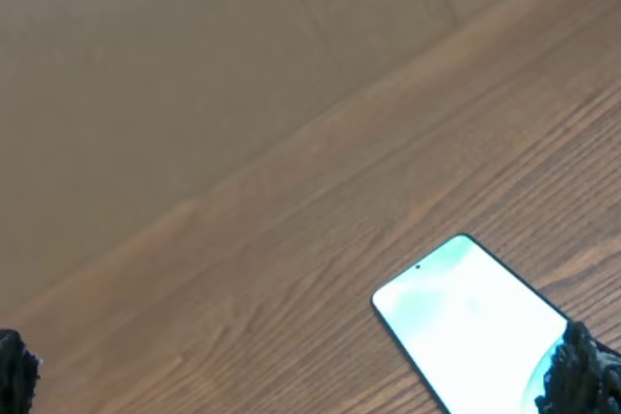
Looking at this frame, how far are the fingertips from the phone?
(A) 4.2 inches
(B) 8.7 inches
(C) 18.0 inches
(B)
